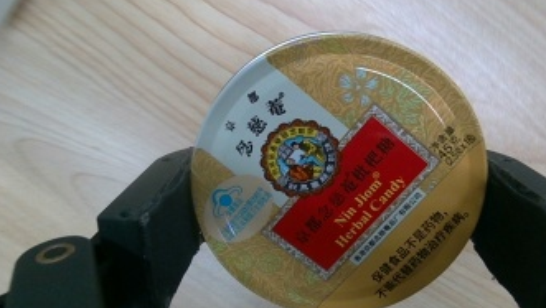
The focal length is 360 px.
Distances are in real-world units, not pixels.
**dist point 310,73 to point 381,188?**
Roughly 30 millimetres.

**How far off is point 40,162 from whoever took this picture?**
170 millimetres, roughly.

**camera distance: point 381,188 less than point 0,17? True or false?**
true

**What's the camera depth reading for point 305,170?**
I'd say 80 millimetres.

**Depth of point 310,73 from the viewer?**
That's 75 millimetres.

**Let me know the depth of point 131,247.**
Roughly 69 millimetres.

